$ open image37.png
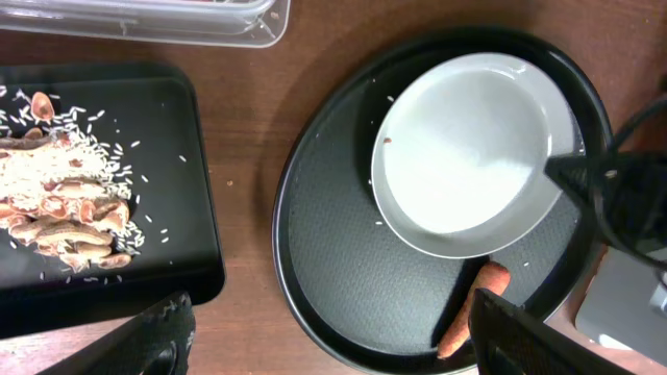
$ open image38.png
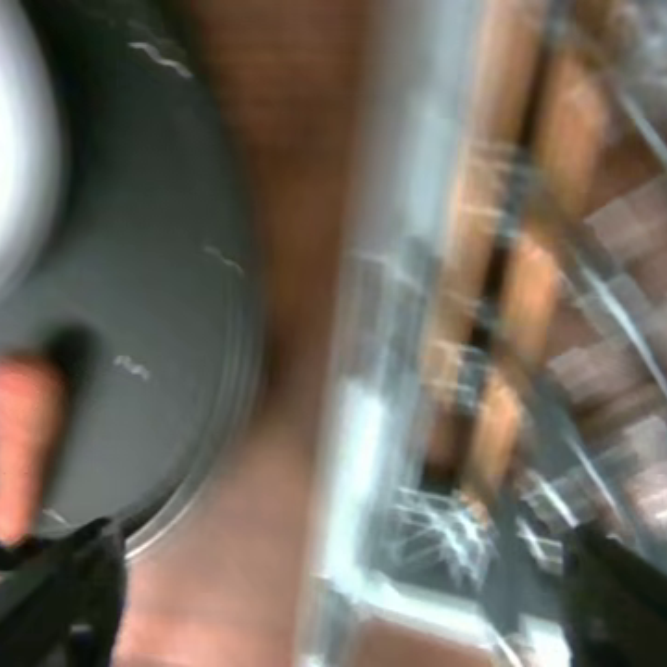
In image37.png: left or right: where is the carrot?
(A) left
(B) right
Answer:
(B) right
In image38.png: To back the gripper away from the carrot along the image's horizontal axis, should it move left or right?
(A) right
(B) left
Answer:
(A) right
